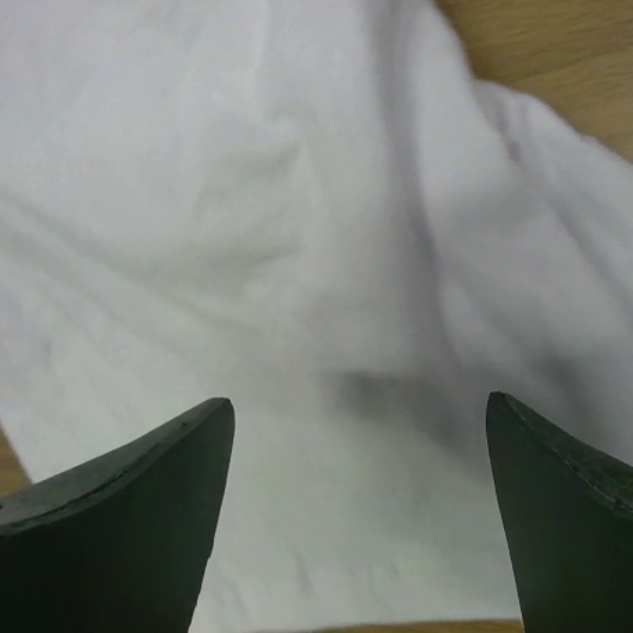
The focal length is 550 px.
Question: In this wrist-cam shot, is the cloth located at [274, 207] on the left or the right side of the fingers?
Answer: Left.

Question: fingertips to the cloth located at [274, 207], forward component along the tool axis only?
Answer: 7.4 centimetres.

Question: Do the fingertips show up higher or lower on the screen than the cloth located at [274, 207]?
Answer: Lower.

